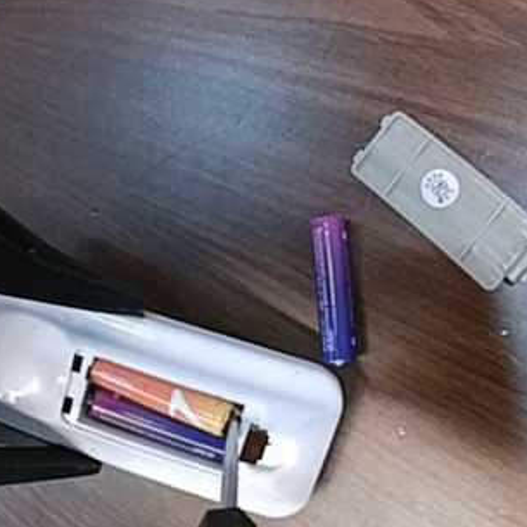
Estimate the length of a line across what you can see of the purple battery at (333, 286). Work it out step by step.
True size ≈ 4.4 cm
Edges: (328, 216), (340, 366)
Size in pixels = √((340 − 328)² + (366 − 216)²) = 150 px
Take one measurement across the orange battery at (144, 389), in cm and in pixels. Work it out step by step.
True size ≈ 4.2 cm
Edges: (90, 370), (228, 420)
Size in pixels = √((228 − 90)² + (420 − 370)²) = 147 px
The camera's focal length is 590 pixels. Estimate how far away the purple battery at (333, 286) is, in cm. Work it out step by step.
Distance from the camera = focal length × true size / size in pixels = 590 × 4.4 / 150 = 17.3 cm
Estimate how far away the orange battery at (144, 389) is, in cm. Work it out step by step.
Distance from the camera = focal length × true size / size in pixels = 590 × 4.2 / 147 = 16.9 cm
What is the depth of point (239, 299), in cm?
19.1
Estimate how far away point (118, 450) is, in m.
0.168
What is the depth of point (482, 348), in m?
0.154
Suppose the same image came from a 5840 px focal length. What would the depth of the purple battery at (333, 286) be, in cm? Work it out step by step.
Distance from the camera = focal length × true size / size in pixels = 5840 × 4.4 / 150 = 171.3 cm
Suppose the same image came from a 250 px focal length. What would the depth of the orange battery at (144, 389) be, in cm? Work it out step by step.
Distance from the camera = focal length × true size / size in pixels = 250 × 4.2 / 147 = 7.1 cm
